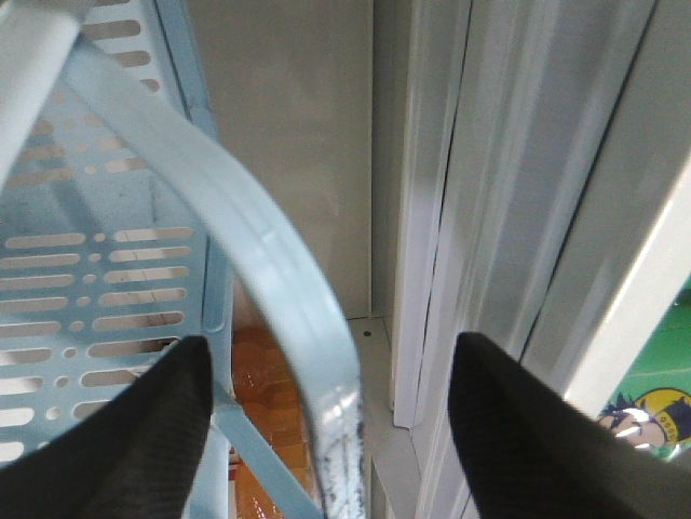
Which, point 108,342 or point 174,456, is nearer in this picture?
point 174,456

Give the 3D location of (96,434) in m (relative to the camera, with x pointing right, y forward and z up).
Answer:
(-0.034, 0.078, -0.029)

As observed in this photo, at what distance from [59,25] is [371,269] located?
0.566 m

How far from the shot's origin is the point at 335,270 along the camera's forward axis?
62.4 centimetres

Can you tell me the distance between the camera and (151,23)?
26.2cm

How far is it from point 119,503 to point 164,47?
0.242 m

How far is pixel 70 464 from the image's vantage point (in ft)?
0.227

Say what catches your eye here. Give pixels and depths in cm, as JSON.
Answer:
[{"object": "handle", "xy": [293, 291], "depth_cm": 9.0}]

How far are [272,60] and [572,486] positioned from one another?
17.24 inches

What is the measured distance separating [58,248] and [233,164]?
0.281 meters

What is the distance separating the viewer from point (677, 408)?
0.236 m

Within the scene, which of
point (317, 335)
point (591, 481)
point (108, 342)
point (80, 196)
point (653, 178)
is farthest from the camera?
point (80, 196)

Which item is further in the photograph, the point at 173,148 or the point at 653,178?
the point at 653,178

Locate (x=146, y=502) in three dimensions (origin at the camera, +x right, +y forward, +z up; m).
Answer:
(-0.027, 0.080, -0.039)

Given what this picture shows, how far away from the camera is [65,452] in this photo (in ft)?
0.239

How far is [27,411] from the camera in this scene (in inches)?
9.90

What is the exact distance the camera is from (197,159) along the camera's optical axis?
92 millimetres

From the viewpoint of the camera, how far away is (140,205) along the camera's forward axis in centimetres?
33.7
